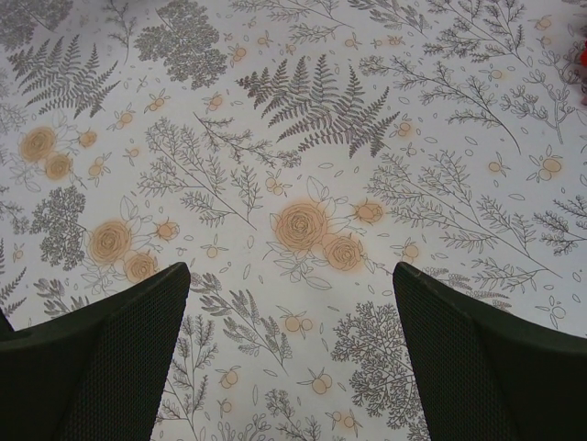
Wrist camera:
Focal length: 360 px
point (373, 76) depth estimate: 32.9 cm
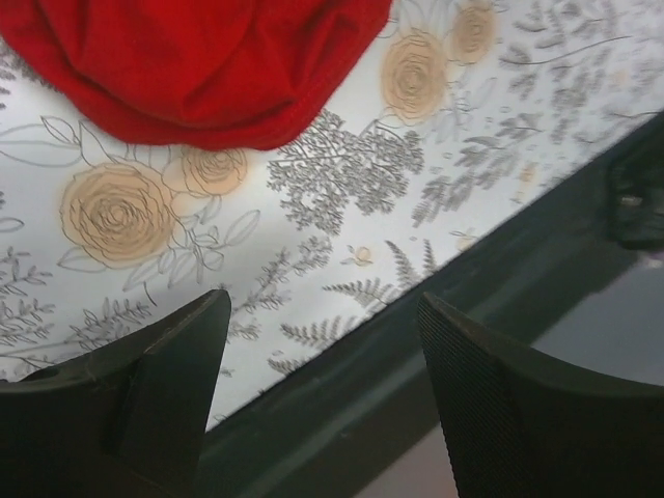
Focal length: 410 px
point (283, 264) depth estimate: 19.5 cm
